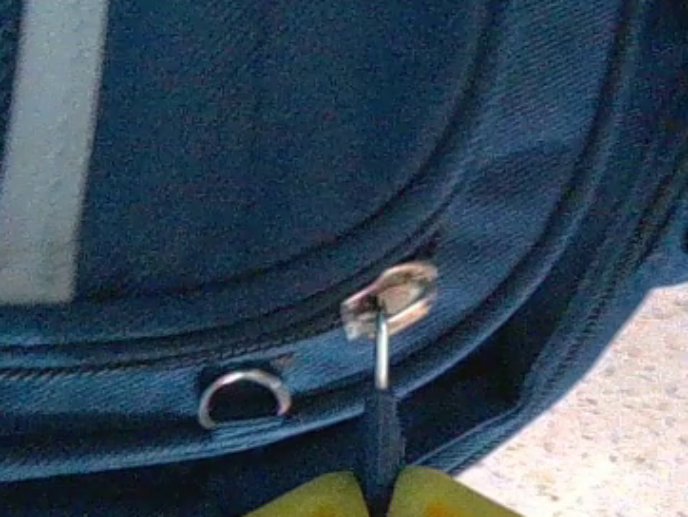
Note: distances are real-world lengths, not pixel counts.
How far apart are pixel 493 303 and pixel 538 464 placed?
104 mm

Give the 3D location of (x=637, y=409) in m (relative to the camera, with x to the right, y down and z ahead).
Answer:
(0.091, 0.046, 0.225)

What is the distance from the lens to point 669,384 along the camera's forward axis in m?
0.23

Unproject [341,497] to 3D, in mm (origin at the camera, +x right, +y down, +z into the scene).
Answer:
(0, 27, 83)

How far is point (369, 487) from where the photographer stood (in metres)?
0.09

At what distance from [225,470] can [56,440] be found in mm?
41

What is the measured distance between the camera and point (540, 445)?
0.715 ft

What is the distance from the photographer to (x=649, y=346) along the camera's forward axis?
0.23 metres

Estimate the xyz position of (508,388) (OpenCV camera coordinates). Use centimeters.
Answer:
(3.6, 2.9, 16.2)

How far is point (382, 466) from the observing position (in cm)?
8.8

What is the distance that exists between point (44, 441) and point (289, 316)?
0.04 metres

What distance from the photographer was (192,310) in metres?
0.11

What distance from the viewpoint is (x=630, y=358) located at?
8.88 inches

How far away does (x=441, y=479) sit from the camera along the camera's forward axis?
8.7 cm

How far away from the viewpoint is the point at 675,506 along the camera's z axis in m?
0.23
